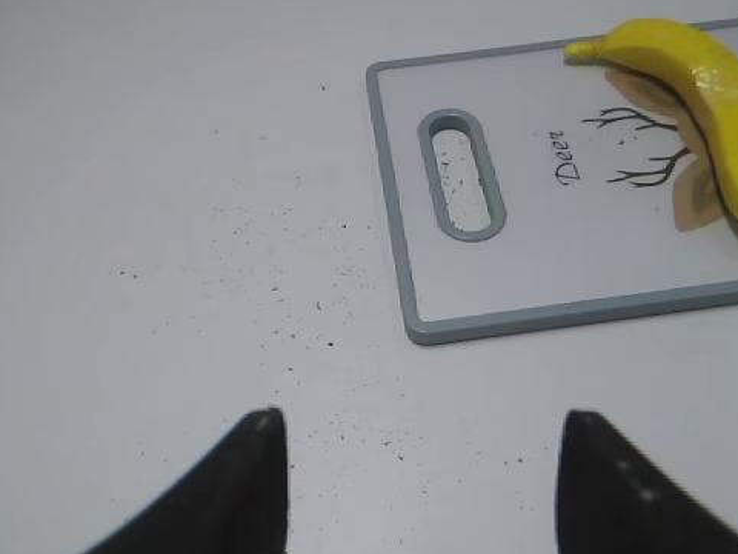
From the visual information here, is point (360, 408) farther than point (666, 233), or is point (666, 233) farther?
point (666, 233)

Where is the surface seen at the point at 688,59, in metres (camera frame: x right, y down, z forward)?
(0.188, -0.129, 0.438)

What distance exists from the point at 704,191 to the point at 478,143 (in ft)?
0.430

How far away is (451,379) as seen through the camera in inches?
14.46

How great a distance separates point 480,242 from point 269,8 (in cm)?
26.9

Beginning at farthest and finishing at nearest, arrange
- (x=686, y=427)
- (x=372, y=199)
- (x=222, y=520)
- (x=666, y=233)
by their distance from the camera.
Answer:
1. (x=372, y=199)
2. (x=666, y=233)
3. (x=686, y=427)
4. (x=222, y=520)

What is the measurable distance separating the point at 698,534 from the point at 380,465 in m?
0.271

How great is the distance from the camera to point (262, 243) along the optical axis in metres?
0.427

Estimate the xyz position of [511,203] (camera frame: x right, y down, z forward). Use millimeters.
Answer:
(81, -41, 423)

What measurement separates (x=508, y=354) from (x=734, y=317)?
0.116m

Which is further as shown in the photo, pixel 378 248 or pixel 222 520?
pixel 378 248

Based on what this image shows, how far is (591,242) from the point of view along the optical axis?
40.1cm

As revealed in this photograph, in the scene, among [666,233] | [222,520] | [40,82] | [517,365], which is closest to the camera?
[222,520]

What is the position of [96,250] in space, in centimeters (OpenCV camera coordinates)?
(-15.3, -1.5, 43.4)

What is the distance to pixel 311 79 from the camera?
509 millimetres

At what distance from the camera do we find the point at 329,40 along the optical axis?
1.742 ft

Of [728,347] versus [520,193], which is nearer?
[728,347]

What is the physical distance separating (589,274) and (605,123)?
0.383 ft

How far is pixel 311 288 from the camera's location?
0.406 m

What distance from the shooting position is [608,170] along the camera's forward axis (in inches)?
16.97

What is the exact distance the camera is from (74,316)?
0.408 metres

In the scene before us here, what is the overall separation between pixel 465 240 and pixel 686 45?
7.32 inches

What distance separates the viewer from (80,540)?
33.7 centimetres
